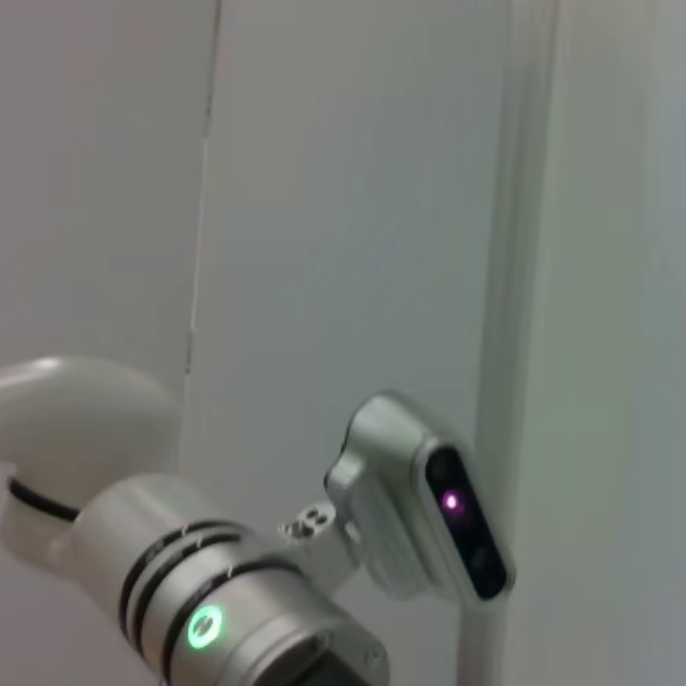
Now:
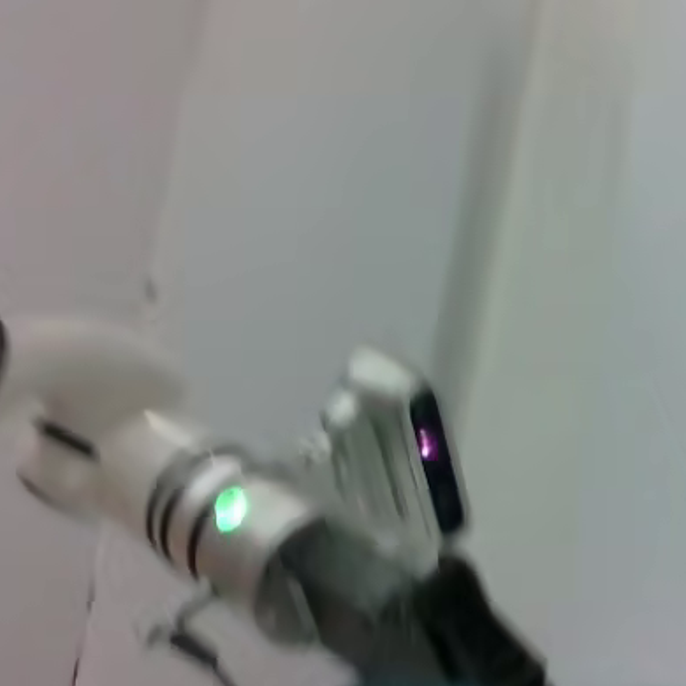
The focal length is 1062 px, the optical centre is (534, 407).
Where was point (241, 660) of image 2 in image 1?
out of view
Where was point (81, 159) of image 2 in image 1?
[118, 231]
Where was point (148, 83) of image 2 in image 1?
[175, 146]
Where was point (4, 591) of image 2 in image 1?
[88, 677]
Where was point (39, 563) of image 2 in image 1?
[119, 645]
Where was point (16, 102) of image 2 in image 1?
[47, 183]
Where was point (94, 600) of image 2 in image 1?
hidden
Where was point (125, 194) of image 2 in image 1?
[165, 261]
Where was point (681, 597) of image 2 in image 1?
out of view
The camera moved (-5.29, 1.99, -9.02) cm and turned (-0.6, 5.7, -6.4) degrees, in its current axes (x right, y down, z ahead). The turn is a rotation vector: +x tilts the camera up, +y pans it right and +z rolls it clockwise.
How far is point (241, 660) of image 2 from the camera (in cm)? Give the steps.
In image 1: out of view, so can't triangulate
Depth ≈ 156.2 cm
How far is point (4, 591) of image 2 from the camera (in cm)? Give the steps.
In image 1: (88, 677)
Lens distortion: too large to triangulate
Depth ≈ 146.3 cm
